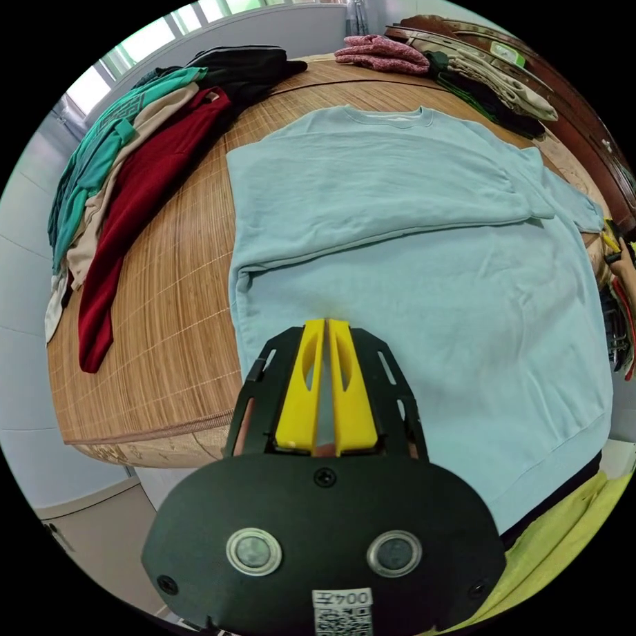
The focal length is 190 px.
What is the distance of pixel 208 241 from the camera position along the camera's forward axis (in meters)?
0.274

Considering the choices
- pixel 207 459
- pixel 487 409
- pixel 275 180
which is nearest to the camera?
pixel 487 409

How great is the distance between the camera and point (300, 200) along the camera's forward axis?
0.828 ft

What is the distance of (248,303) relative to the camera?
224 millimetres

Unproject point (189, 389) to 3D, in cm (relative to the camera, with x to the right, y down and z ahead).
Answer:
(-17.9, 9.7, 22.5)

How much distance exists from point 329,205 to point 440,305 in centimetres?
19.4

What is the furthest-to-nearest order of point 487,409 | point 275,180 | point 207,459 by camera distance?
1. point 275,180
2. point 207,459
3. point 487,409

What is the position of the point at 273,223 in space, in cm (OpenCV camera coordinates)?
(-6.0, -12.8, 24.4)

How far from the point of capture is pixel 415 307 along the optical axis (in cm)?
20.6

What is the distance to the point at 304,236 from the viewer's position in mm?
232

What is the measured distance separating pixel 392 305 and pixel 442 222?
5.62 inches

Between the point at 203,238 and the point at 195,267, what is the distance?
5.4 centimetres

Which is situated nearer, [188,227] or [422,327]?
[422,327]

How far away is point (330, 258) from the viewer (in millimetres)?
229

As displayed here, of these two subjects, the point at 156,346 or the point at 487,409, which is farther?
the point at 156,346

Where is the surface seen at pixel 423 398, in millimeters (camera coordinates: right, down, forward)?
(117, 89, 186)

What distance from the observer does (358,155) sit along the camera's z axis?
26.8 centimetres

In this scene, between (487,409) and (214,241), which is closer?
(487,409)

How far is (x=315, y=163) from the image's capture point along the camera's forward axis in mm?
270

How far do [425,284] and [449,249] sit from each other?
68 millimetres

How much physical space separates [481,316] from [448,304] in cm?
5.1

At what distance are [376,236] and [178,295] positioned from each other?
11.71 inches

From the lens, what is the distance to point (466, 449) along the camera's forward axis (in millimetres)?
165
